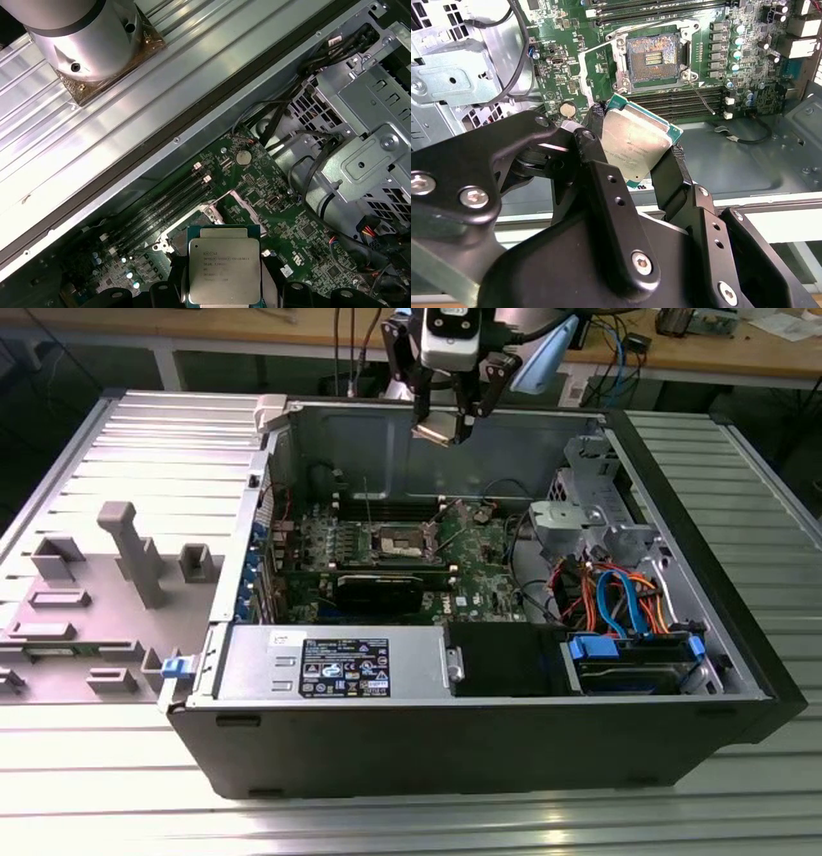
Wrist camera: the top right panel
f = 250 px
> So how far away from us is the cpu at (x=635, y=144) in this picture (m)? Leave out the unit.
0.147
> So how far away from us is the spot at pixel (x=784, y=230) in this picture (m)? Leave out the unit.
0.235
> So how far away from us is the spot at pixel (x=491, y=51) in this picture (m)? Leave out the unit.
0.306
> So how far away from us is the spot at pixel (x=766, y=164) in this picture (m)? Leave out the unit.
0.262
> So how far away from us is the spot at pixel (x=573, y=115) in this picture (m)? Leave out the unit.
0.337
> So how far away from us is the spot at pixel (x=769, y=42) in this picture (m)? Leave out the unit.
0.277
